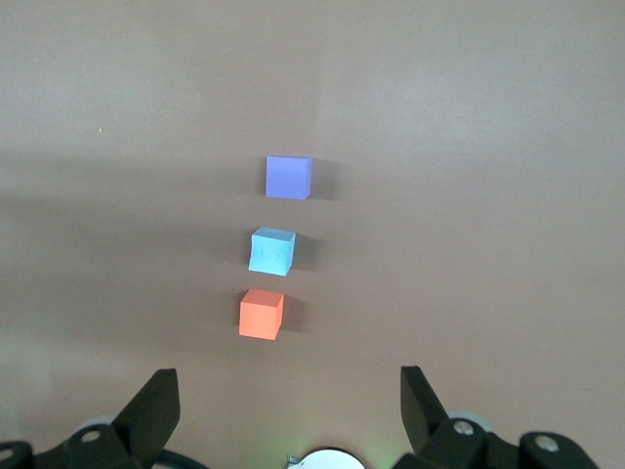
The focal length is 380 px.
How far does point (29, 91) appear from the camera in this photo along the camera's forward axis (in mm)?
645

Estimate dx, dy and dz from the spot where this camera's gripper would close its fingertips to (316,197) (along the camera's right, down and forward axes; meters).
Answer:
(0.014, -0.123, 0.463)

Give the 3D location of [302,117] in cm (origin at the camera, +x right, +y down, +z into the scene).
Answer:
(-2.0, -18.7, 59.6)

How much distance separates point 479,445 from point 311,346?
0.62 m

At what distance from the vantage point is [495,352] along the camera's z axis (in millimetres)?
653

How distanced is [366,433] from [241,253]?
0.43m

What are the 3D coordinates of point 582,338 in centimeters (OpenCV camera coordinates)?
(44.8, 17.2, 62.6)

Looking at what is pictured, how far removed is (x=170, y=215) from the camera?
670mm

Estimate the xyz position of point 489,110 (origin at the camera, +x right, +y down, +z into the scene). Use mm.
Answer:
(259, -186, 557)

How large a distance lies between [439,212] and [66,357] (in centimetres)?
79.7

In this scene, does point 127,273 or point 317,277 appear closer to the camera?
point 317,277

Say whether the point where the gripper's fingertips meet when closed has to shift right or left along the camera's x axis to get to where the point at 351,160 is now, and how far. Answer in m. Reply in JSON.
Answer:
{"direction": "right", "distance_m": 0.068}

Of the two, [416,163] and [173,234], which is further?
[173,234]

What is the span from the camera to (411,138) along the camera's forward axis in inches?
22.91

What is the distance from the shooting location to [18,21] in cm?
61.7

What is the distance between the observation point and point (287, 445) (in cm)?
76.5

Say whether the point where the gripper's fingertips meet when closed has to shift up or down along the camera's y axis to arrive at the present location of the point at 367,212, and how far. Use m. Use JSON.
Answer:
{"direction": "up", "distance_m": 0.098}

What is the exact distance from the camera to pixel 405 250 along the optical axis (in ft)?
2.06

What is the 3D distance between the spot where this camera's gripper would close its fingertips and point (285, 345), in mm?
563

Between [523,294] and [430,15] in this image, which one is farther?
[523,294]

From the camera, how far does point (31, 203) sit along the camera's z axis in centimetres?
70.1

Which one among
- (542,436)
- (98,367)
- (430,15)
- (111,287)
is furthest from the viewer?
(98,367)

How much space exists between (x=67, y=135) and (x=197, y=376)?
0.51m

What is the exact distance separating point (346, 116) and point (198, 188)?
10.87 inches

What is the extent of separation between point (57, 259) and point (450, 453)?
2.712ft

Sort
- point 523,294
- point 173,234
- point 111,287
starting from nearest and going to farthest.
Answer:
1. point 523,294
2. point 173,234
3. point 111,287

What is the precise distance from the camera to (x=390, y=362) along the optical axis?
0.69m
